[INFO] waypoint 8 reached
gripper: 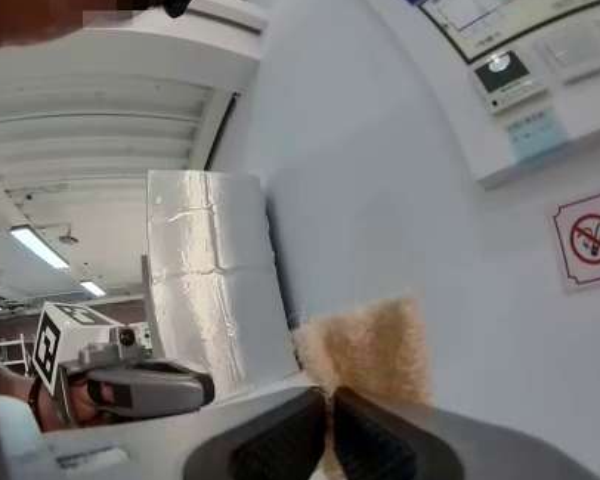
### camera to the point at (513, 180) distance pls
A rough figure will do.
The depth is 9 inches.

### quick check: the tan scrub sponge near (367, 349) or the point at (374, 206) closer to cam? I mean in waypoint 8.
That's the tan scrub sponge near (367, 349).

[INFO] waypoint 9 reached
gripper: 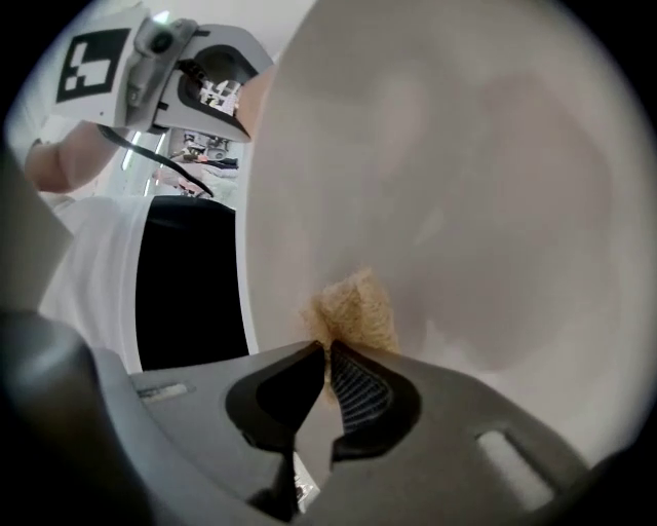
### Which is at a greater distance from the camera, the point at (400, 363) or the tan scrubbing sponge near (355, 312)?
I think the tan scrubbing sponge near (355, 312).

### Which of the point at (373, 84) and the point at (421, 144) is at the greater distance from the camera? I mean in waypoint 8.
The more distant is the point at (373, 84).

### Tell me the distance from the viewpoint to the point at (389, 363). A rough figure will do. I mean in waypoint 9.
About 3 inches from the camera.

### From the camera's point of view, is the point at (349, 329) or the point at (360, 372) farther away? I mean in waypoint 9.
The point at (349, 329) is further away.

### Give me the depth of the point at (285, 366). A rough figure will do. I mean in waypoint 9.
It's roughly 3 inches from the lens.

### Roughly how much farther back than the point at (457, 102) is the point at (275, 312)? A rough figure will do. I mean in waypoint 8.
15 inches farther.

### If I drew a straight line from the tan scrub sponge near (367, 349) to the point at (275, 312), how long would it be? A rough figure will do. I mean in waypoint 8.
Straight line: 23 inches.

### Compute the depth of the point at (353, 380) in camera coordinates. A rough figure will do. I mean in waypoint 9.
The camera is 3 inches from the point at (353, 380).

